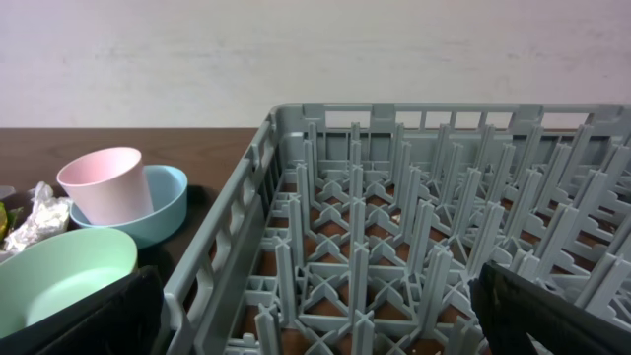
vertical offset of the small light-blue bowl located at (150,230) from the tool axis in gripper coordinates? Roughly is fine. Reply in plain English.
It's 12cm down.
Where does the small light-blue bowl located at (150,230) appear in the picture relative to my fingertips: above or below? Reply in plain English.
In the picture, the small light-blue bowl located at (150,230) is above the fingertips.
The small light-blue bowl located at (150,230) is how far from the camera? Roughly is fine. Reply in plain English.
33cm from the camera.
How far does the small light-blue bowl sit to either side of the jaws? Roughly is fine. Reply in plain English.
17cm to the left or so.
